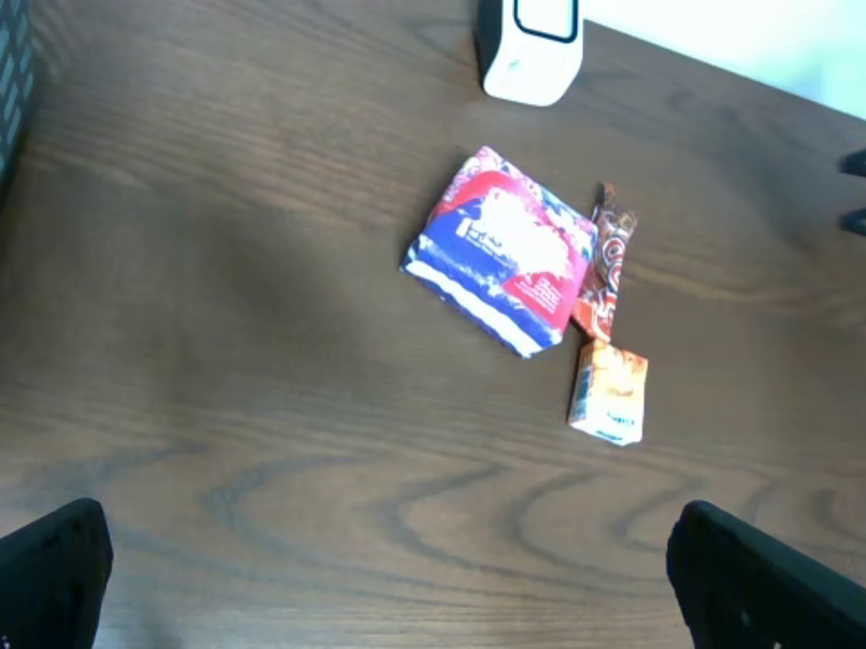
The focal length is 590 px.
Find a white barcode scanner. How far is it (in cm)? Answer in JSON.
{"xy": [531, 29], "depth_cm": 52.4}
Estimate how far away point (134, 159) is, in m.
0.426
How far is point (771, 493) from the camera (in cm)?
54.0
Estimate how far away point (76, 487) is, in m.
0.345
